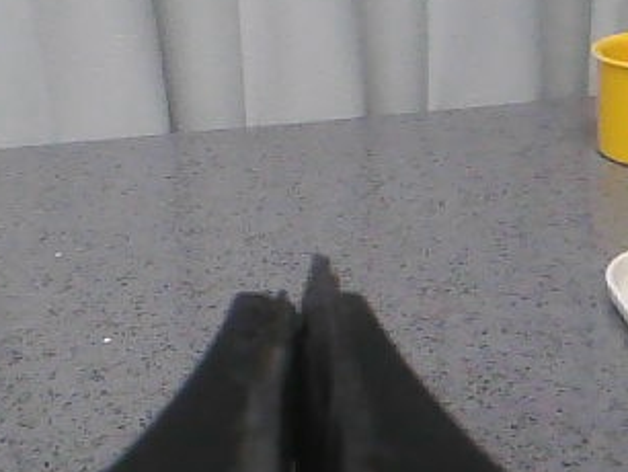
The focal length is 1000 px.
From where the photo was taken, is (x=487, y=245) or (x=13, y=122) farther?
(x=13, y=122)

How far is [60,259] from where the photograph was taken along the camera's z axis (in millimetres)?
574

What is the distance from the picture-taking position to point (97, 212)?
629 mm

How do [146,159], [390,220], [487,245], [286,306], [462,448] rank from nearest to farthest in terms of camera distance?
[462,448], [286,306], [487,245], [390,220], [146,159]

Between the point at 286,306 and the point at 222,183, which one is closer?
the point at 286,306

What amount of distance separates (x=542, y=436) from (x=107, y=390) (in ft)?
0.61

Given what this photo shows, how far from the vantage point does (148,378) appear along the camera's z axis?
461mm

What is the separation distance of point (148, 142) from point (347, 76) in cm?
15.5

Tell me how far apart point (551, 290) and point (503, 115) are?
26.1 centimetres

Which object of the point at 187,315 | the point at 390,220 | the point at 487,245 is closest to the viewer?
the point at 187,315

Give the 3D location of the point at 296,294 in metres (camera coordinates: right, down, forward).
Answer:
(-0.009, 0.029, 0.516)

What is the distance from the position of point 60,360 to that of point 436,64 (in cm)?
38.3

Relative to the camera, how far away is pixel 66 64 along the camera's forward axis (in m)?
0.72

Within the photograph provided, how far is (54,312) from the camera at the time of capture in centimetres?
51.9

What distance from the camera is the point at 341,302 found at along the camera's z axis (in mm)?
116

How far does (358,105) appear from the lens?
0.75 metres

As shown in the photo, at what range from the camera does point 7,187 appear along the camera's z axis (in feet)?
2.22

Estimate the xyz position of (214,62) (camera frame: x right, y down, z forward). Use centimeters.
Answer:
(-7.4, -12.9, 74.2)

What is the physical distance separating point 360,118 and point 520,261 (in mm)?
254

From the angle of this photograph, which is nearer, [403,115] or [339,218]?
[339,218]

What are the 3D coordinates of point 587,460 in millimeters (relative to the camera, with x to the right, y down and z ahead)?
(103, 83, 390)

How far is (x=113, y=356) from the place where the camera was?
480 millimetres

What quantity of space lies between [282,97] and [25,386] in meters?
0.34
